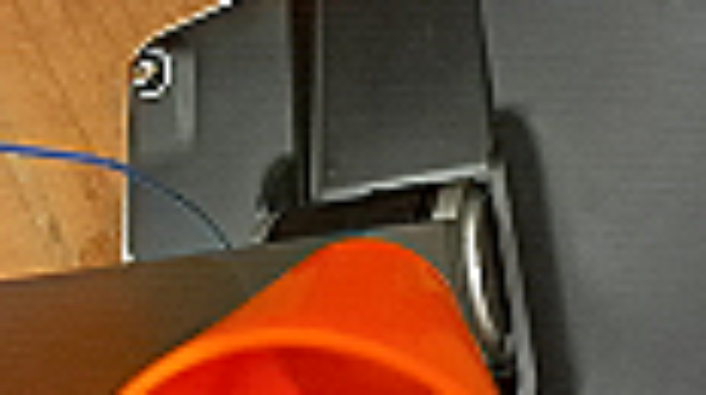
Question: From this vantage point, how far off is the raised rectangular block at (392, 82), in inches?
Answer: 20.2 in

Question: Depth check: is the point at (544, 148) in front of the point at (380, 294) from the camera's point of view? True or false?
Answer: False

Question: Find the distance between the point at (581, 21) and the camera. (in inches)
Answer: 15.6 in

